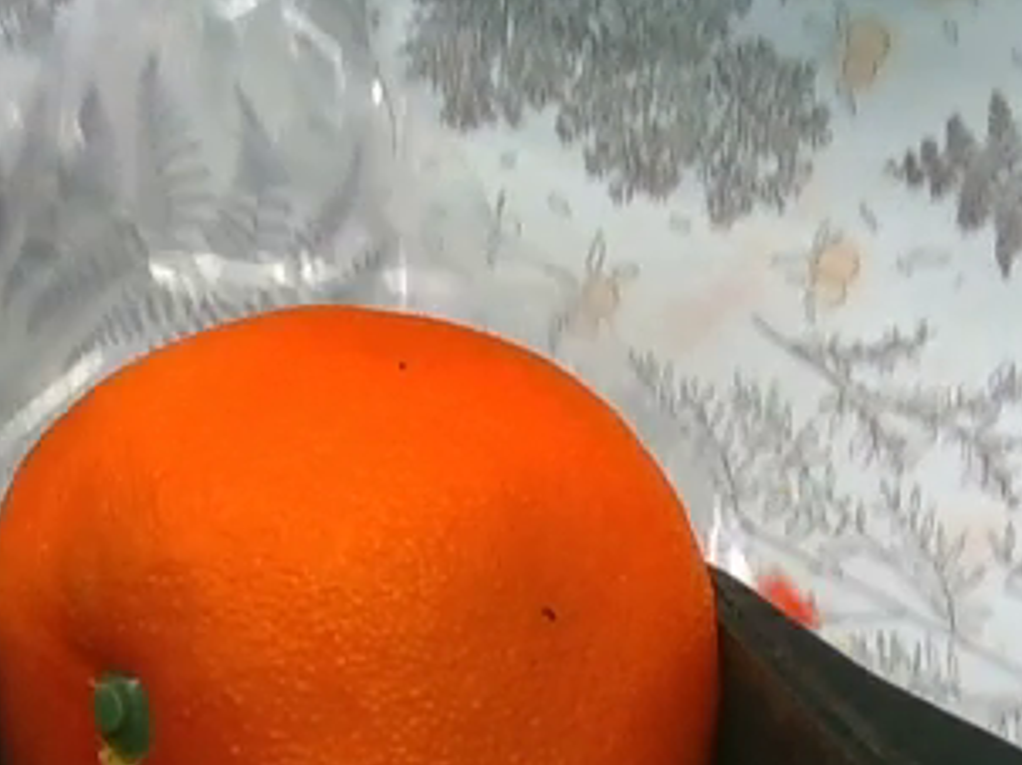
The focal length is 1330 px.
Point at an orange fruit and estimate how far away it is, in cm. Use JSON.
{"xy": [350, 617], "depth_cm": 10.7}
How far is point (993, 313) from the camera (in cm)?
33.0
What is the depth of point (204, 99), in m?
0.393
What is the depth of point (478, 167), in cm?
36.9
